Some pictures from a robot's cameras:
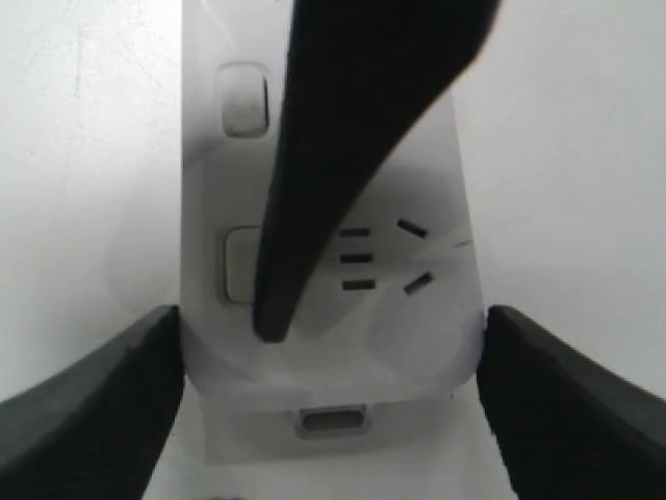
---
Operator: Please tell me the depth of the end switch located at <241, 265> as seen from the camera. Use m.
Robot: 0.118 meters.
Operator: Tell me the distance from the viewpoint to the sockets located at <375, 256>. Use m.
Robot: 0.121 meters.
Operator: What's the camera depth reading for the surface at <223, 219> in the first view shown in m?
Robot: 0.121 meters.
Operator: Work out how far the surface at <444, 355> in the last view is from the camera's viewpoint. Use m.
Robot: 0.116 meters.
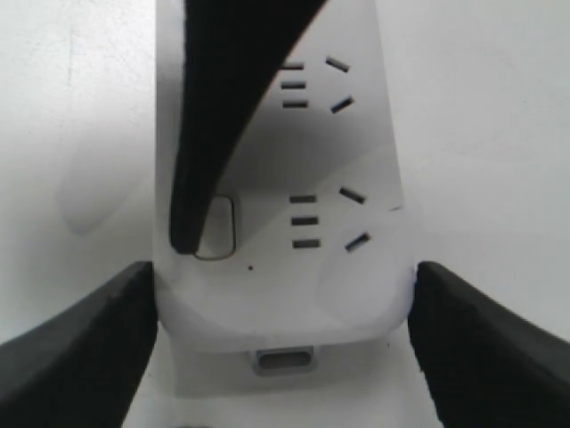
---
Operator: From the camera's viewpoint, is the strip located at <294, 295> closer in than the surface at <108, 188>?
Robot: Yes.
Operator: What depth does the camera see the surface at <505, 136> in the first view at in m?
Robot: 0.171 meters.
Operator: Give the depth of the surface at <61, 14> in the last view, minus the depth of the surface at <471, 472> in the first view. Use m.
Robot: 0.030 meters.
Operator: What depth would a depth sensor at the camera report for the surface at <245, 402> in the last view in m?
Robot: 0.135 meters.
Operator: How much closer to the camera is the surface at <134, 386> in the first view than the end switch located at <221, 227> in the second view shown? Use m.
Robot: 0.023 meters.
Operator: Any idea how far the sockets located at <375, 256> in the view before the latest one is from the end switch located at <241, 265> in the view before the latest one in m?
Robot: 0.031 meters.
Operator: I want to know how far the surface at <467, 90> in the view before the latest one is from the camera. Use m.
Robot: 0.175 meters.
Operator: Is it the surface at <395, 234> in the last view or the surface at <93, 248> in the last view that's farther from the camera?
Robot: The surface at <93, 248> in the last view.
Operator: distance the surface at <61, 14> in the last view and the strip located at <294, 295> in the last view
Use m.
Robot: 0.141 meters.
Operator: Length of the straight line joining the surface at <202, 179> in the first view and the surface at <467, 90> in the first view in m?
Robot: 0.099 meters.
